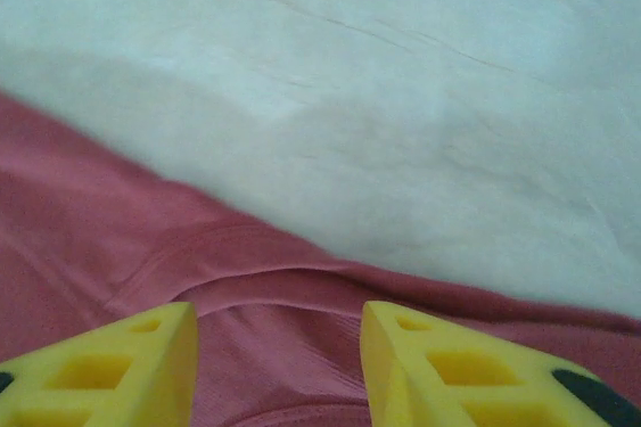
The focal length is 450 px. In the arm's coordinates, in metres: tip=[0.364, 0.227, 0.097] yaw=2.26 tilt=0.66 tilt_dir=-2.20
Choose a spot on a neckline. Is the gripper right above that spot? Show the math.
Neckline: pixel (254, 276)
Spot straight below the gripper: (317, 287)
Gap right in the picture ≈ -0.024 m
Gap up in the picture ≈ 0.003 m
Picture right, in the arm's axes = (cos(yaw), sin(yaw)) = (cos(2.26), sin(2.26)) = (-0.636, 0.772)
Picture up, in the arm's axes = (-sin(yaw), cos(yaw)) = (-0.772, -0.636)
Move = gap right * picture right + gap up * picture up = -0.024 * (-0.636, 0.772) + 0.003 * (-0.772, -0.636) = (0.013, -0.020) m
Target = tip + move = (0.364, 0.227) + (0.013, -0.020) = (0.377, 0.207) m
Distance to move = sqrt(0.013^2 + (-0.020)^2) = 0.024 m
Lined up (within 0.02 m)? 0.024 >= 0.02, so no
